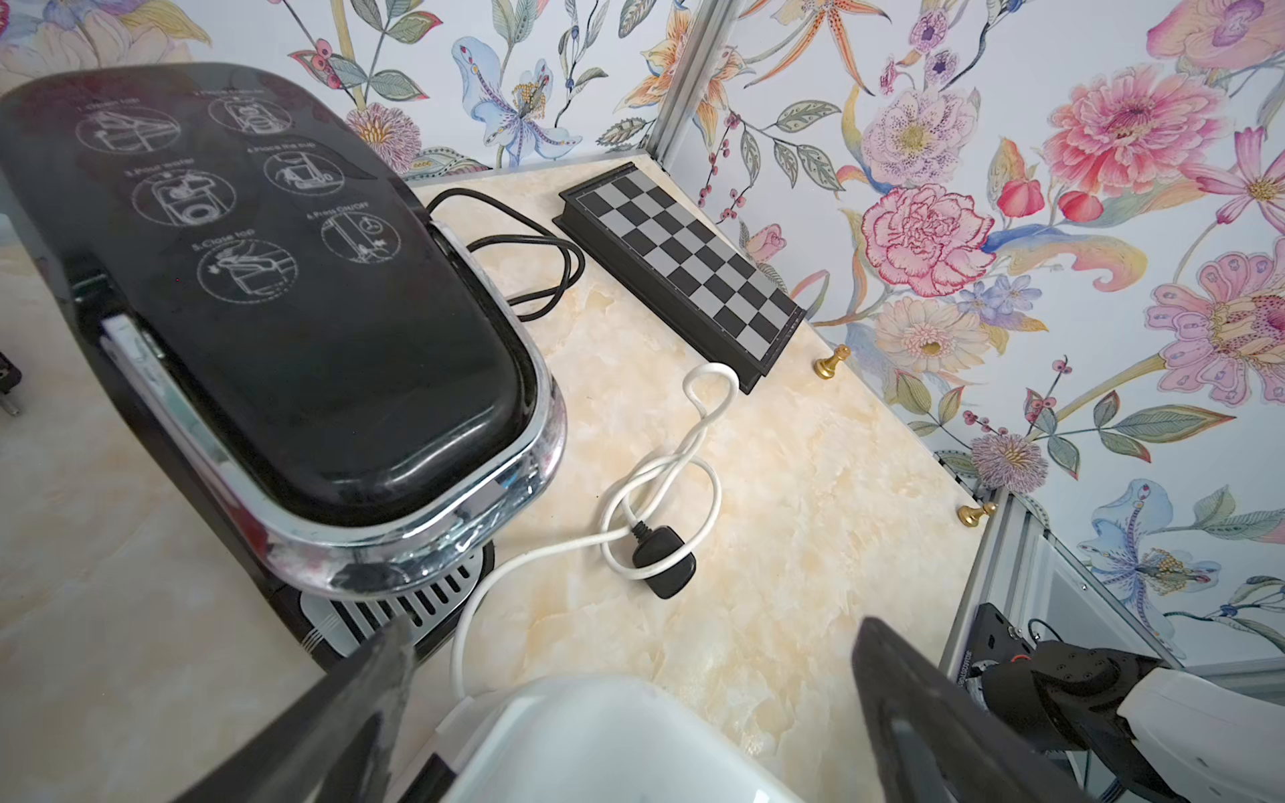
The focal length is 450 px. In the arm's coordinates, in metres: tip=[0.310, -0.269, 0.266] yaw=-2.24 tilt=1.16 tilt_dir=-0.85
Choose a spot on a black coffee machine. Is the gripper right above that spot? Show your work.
Black coffee machine: at (314, 358)
Going straight down, the gripper lands at: (486, 721)
Offset right in the picture ≈ -0.086 m
Offset up in the picture ≈ 0.063 m
Picture right, in the arm's axes = (cos(yaw), sin(yaw)) = (cos(-2.24), sin(-2.24)) = (-0.620, -0.784)
Picture up, in the arm's axes = (-sin(yaw), cos(yaw)) = (0.784, -0.620)
Move = offset right * picture right + offset up * picture up = -0.086 * (-0.620, -0.784) + 0.063 * (0.784, -0.620) = (0.103, 0.028) m
New position = tip + move = (0.310, -0.269) + (0.103, 0.028) = (0.413, -0.241) m
Length of the move = sqrt(0.103^2 + 0.028^2) = 0.107 m
Lined up (within 0.02 m)? 0.107 >= 0.02, so no
